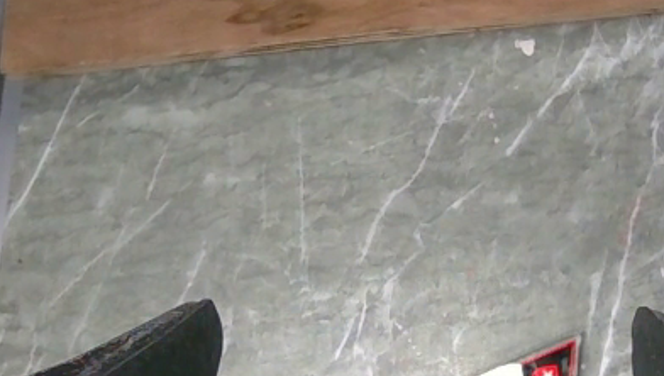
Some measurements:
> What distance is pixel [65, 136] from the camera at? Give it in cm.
approx. 49 cm
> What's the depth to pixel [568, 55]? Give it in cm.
approx. 42 cm
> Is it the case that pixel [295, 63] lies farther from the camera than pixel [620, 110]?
yes
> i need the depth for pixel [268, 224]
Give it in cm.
approx. 44 cm
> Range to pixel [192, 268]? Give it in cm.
approx. 44 cm
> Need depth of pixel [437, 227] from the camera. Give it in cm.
approx. 41 cm
